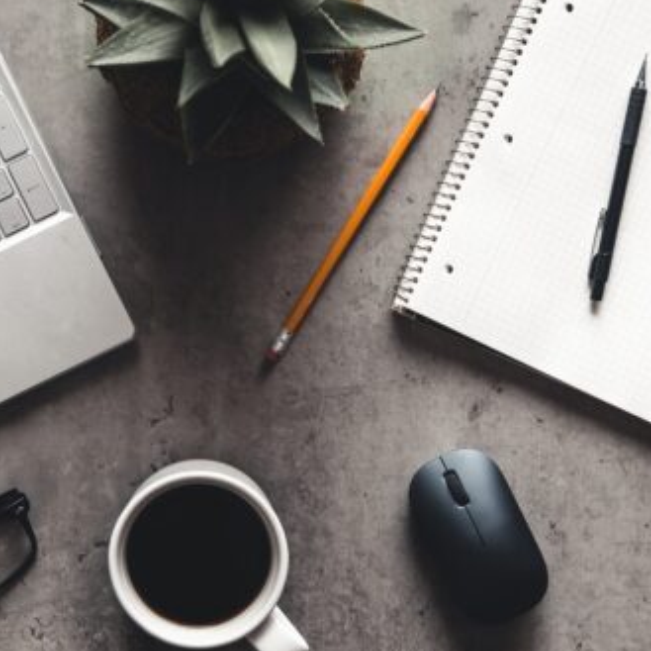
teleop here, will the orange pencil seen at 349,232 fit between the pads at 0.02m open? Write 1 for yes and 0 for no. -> 1
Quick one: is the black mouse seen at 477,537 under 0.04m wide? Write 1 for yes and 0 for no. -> 0
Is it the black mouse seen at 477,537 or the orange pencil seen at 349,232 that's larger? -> the orange pencil
